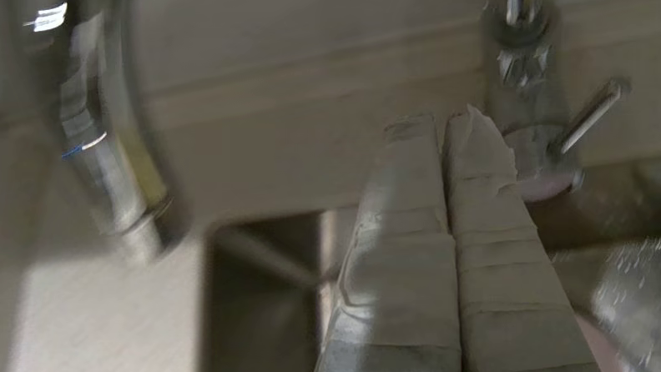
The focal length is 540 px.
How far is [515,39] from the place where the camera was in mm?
284

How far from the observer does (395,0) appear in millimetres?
348

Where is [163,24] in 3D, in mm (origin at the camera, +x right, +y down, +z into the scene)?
(-112, -109, 370)

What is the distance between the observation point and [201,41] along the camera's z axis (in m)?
0.39

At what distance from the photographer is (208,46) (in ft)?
1.29

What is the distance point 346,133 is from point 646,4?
232mm

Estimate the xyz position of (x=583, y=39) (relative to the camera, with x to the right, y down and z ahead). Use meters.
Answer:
(0.185, -0.107, 0.372)

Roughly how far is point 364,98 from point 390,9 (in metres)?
0.08

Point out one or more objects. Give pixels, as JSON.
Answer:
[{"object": "sink", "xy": [265, 329]}]

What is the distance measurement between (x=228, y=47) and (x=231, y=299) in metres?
0.20

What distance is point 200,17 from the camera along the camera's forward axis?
0.36 metres

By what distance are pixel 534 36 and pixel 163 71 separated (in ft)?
0.91

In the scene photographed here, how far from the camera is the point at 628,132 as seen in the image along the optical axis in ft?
1.15

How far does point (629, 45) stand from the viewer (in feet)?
1.19

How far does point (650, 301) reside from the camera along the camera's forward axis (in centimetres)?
49.4
